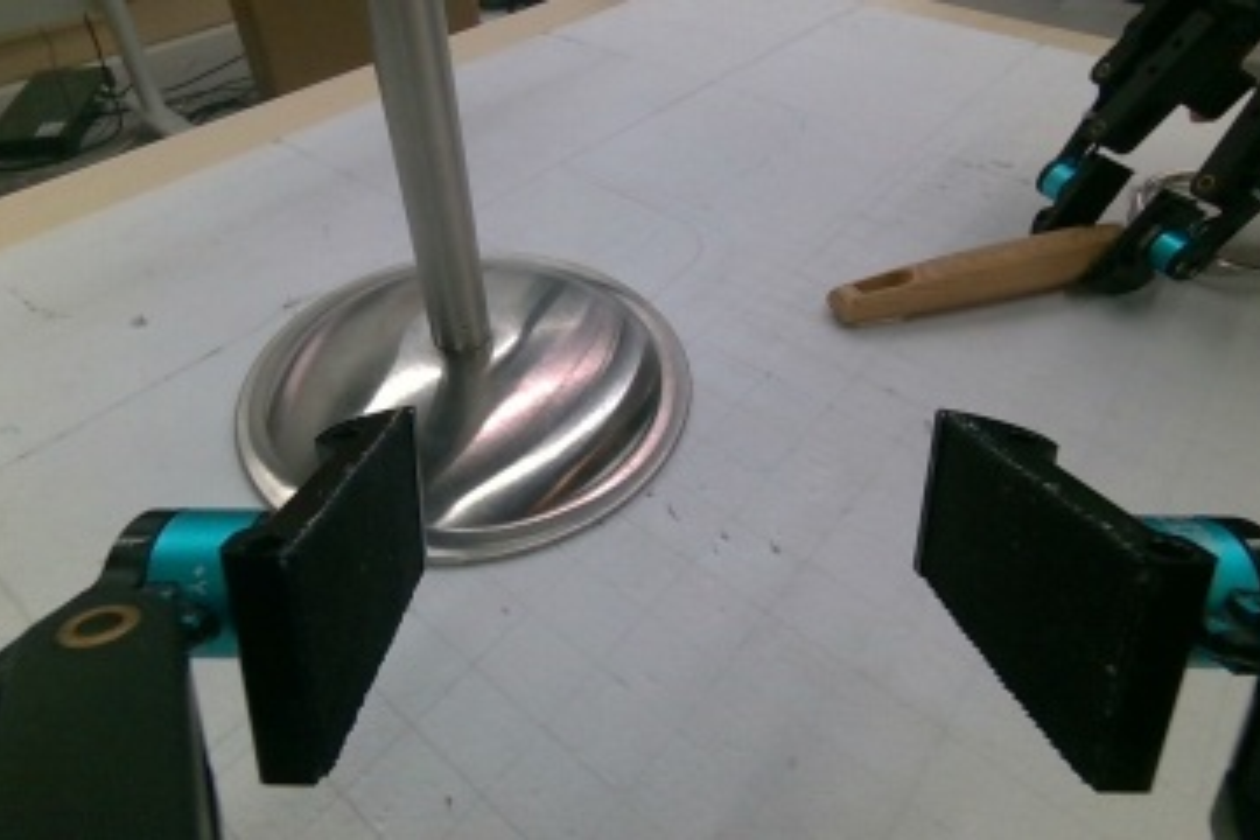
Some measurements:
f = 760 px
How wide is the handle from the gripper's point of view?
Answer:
Something like 0.8 in.
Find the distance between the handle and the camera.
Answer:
Maybe 11.1 in.
